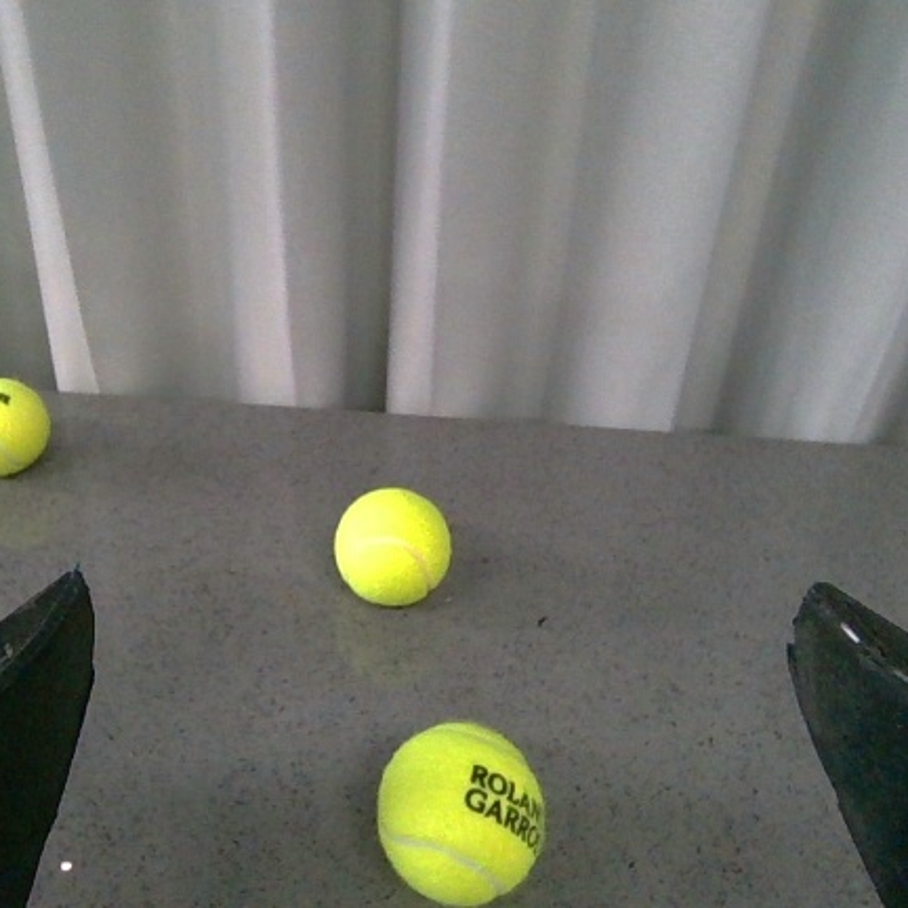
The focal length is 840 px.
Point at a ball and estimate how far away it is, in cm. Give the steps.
Pixel: (459, 810)
Edge pixels: (377, 814), (545, 814)
Size in pixels = 545 − 377 = 168 px
Actual size ≈ 6.6 cm
Distance = focal length × actual size / size in pixels = 840 × 6.6 / 168 = 33.0 cm
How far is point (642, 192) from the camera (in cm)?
58.8
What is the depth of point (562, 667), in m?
0.46
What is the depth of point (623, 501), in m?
0.59
